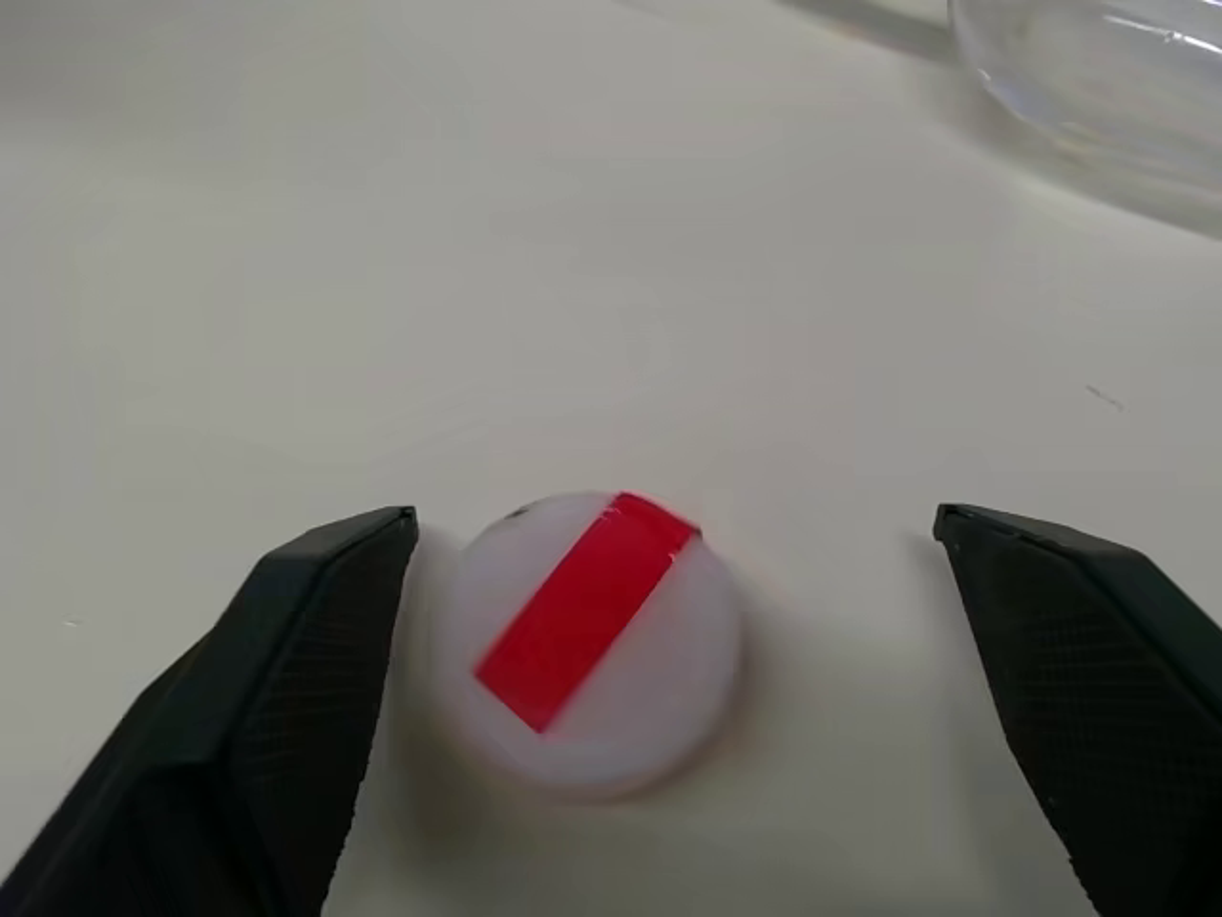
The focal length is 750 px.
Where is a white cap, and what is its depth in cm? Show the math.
Location: (596, 646)
Opposite edges: (455, 573), (723, 716)
Span in pixels = sqrt((723 - 455)**2 + (716 - 573)**2) = 304 px
Actual span ~ 3.5 cm
Distance = focal length * actual span / span in pixels = 750 * 3.5 / 304 = 8.6 cm
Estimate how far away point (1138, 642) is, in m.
0.064
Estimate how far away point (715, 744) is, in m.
0.092
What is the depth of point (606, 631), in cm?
8.4
